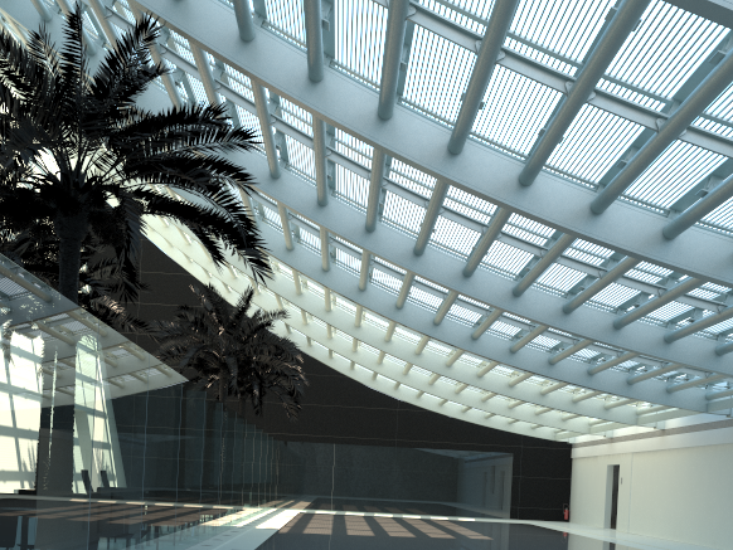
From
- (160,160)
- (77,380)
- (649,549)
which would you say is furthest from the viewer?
(649,549)

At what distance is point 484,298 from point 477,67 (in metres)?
8.96

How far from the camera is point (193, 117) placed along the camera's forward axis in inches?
595

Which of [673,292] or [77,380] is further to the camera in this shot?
[673,292]

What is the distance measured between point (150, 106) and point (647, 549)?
14.8 metres

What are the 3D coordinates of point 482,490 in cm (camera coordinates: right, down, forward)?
(458, 838, 4244)

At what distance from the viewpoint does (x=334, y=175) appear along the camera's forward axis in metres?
19.4

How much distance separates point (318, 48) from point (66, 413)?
220 inches

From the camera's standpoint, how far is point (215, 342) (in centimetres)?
3242

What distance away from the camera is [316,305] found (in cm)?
3211

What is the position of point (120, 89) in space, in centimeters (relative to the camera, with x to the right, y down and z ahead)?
(-294, -215, 1389)

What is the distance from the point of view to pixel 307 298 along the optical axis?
32.1m

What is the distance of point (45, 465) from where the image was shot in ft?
29.0

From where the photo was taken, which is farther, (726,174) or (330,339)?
(330,339)

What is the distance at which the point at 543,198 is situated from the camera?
45.9 feet

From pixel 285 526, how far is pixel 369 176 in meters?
13.3

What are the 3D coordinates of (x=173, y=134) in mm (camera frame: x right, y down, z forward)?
(-2347, -1661, 14020)

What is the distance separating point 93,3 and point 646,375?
13794 millimetres

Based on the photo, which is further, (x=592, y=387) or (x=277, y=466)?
(x=277, y=466)

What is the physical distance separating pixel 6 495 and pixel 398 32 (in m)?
6.13

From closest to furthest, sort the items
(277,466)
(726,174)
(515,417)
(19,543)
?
(19,543), (726,174), (515,417), (277,466)

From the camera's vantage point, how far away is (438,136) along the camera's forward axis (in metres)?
14.1

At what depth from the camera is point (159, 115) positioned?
13923mm
